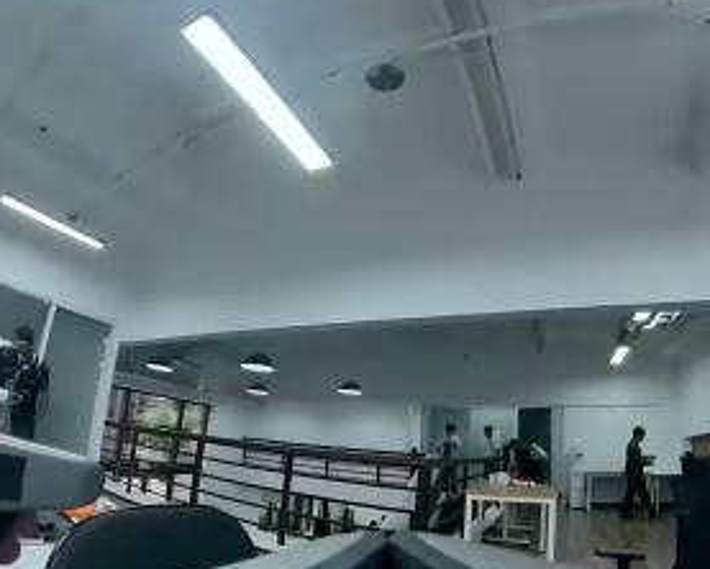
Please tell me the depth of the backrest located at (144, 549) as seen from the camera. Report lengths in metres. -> 0.518 metres, roughly.
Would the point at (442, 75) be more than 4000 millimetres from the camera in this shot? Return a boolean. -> False
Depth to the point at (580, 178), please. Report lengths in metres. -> The depth is 3.038 metres.
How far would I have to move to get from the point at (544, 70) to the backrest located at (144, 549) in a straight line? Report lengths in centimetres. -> Around 315.4 centimetres, point to point.
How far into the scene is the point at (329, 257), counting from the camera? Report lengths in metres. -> Roughly 4.038 metres from the viewpoint.
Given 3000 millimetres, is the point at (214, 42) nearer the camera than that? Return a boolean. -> True
